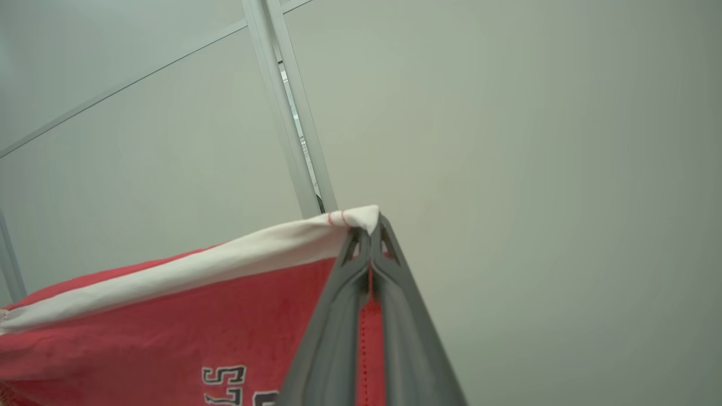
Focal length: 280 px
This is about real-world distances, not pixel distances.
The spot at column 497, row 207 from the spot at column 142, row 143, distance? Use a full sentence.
The spot at column 497, row 207 and the spot at column 142, row 143 are 75.2 cm apart.
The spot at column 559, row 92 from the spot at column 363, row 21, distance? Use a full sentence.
The spot at column 559, row 92 and the spot at column 363, row 21 are 35.6 cm apart.
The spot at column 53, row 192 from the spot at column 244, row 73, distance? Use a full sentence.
The spot at column 53, row 192 and the spot at column 244, row 73 are 58.7 cm apart.
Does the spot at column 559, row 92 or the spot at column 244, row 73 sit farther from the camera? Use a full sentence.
Of the spot at column 559, row 92 and the spot at column 244, row 73, the camera is farther from the spot at column 244, row 73.
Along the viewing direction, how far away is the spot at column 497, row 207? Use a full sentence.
The spot at column 497, row 207 is at a depth of 53.5 cm.
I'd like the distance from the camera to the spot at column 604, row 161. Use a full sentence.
Seen from the camera, the spot at column 604, row 161 lies at a depth of 49.0 cm.
